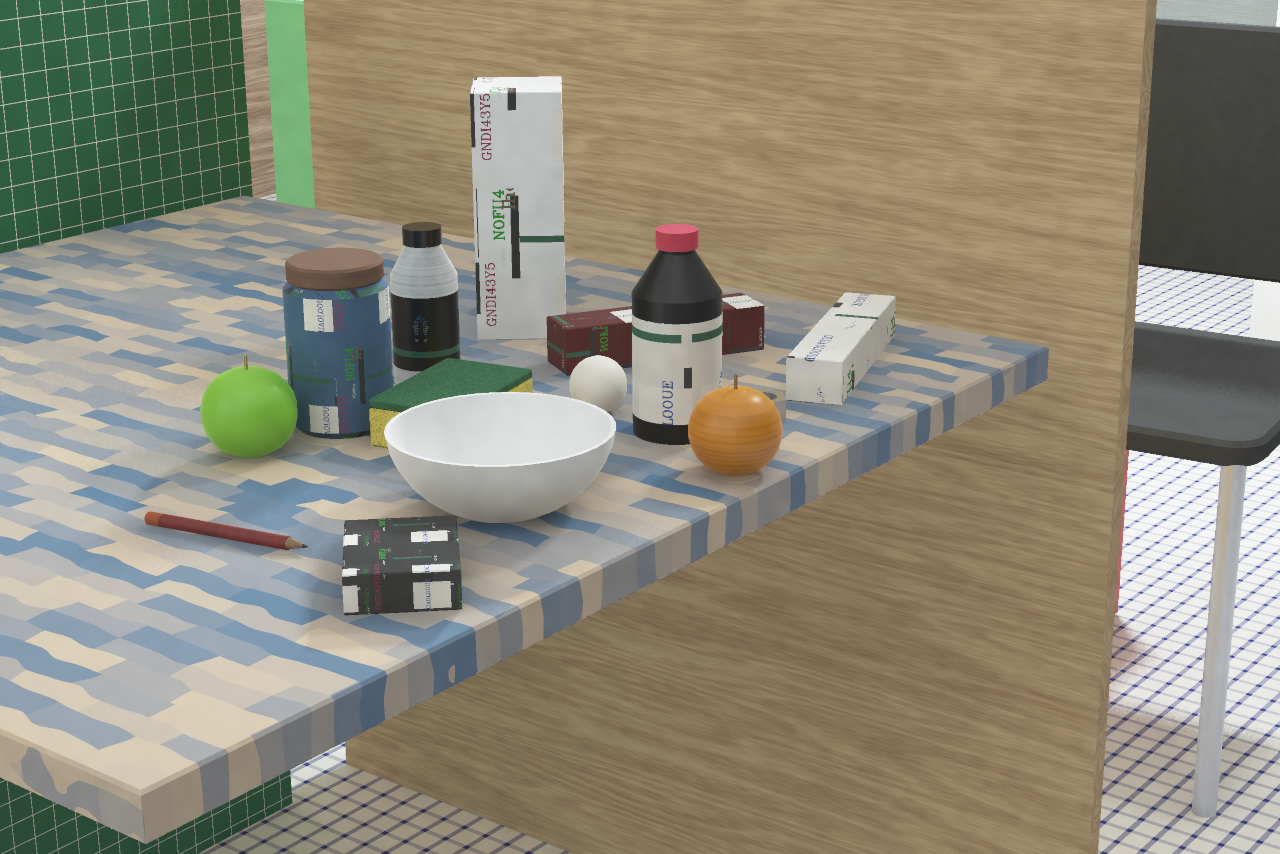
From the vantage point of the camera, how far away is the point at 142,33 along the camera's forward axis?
2.16 meters

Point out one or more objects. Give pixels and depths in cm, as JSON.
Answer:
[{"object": "ball", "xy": [598, 382], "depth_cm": 157.7}, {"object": "box", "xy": [401, 565], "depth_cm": 125.9}]

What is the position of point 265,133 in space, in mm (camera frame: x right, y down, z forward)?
(-969, -759, 5605)

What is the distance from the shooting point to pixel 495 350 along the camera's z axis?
5.768 feet

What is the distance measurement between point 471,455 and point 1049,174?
2.128ft

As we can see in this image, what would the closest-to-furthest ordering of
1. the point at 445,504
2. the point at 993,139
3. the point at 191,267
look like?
the point at 445,504 → the point at 993,139 → the point at 191,267

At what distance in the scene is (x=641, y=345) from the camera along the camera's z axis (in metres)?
1.52

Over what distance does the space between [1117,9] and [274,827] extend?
1.35 metres

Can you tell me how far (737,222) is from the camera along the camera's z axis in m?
2.07

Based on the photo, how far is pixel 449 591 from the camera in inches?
49.45

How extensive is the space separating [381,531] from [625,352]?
0.44 m

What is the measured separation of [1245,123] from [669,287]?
1.38 meters

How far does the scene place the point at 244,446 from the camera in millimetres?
1490

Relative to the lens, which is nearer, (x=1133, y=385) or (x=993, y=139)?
(x=993, y=139)

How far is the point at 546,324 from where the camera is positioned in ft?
5.85

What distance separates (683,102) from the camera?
2.07m

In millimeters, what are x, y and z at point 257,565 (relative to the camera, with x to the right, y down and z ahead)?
(-234, 85, 1327)

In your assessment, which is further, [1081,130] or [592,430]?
[1081,130]
